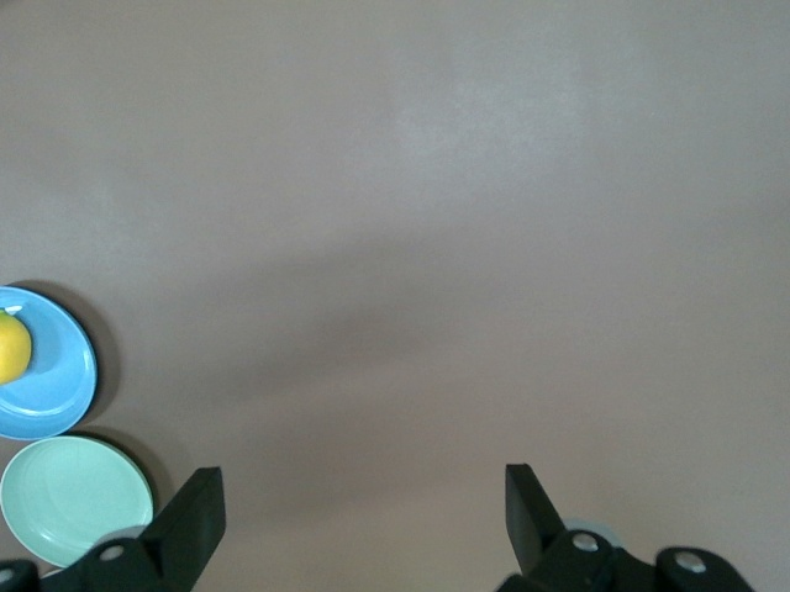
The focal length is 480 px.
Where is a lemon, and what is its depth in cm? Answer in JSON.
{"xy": [11, 347], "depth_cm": 55.2}
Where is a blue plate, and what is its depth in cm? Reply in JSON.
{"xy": [54, 387], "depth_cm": 59.8}
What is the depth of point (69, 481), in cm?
63.1
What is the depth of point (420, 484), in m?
0.62
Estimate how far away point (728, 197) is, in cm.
52.6
